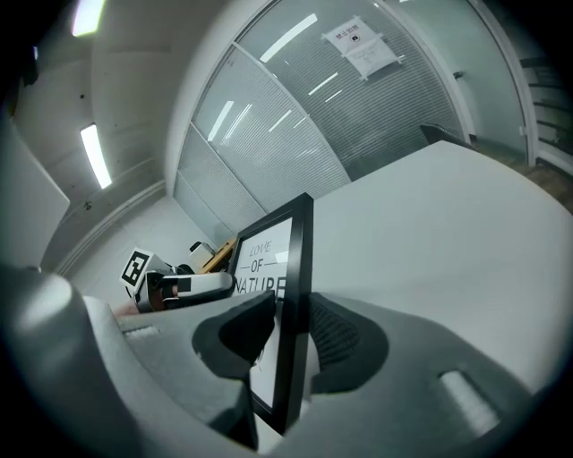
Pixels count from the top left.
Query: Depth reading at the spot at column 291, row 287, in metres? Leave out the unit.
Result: 0.11
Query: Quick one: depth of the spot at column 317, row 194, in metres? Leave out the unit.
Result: 1.38
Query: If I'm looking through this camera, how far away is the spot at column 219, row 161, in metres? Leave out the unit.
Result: 1.58
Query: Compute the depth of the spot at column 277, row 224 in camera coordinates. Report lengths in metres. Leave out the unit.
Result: 0.15
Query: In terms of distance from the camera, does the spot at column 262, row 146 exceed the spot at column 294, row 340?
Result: Yes.
